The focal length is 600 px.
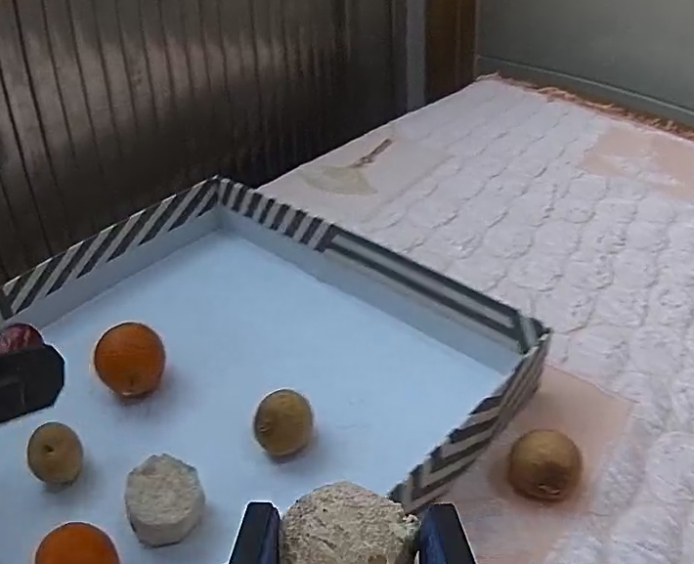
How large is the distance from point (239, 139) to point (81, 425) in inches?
16.12

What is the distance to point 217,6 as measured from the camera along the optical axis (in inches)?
20.13

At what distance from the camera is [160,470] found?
0.648 feet

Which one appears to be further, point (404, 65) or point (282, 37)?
point (404, 65)

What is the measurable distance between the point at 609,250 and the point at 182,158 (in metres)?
0.382

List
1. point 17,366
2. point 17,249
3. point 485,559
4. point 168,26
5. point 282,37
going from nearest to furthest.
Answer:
point 17,366 → point 485,559 → point 17,249 → point 168,26 → point 282,37

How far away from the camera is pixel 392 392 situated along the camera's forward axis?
10.09 inches

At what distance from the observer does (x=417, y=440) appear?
234 millimetres

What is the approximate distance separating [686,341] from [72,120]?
454 mm

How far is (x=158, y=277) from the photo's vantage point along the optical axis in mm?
333

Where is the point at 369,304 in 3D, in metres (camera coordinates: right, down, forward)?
(0.012, 0.011, 0.306)

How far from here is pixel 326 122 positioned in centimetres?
69.6

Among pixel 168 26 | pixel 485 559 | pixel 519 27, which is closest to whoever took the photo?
pixel 485 559

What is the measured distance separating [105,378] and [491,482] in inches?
6.57

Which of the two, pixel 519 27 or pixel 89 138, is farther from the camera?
pixel 519 27

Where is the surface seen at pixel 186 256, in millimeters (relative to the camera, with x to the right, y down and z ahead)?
(-95, -16, 348)

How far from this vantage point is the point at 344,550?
4.14 inches

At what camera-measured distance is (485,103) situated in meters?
0.585

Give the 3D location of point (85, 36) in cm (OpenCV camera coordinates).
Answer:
(-20.1, -19.9, 41.5)

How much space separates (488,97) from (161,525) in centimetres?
54.1

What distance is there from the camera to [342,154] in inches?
18.82

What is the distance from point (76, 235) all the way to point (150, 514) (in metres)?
0.350
